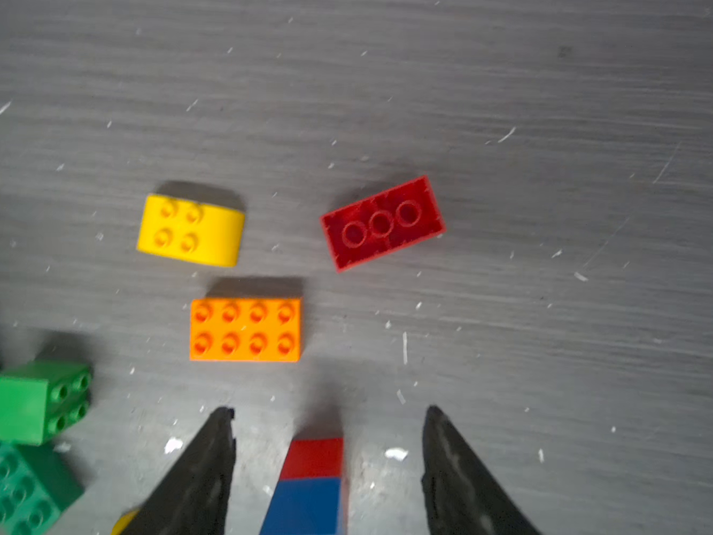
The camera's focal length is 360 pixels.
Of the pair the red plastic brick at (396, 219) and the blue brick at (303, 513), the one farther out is the red plastic brick.
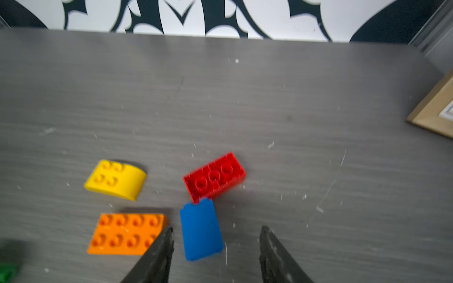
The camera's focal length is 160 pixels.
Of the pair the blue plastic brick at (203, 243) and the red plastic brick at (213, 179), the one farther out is the red plastic brick.
